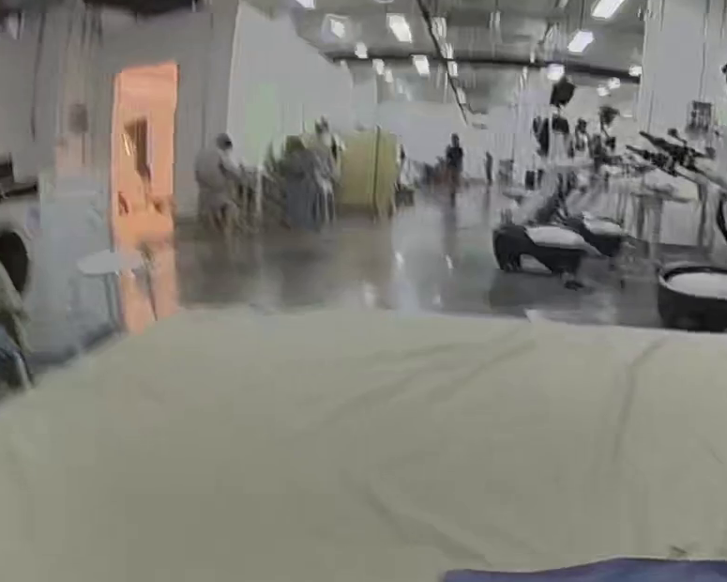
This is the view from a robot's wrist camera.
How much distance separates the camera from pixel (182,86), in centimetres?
roughly 730.8 cm

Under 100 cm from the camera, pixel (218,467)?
yes

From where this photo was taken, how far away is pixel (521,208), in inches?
roughly 161.3 in

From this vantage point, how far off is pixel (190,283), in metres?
roughly 4.291 m

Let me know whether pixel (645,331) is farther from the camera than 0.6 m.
yes

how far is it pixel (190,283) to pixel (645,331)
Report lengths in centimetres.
roughly 385.0 cm

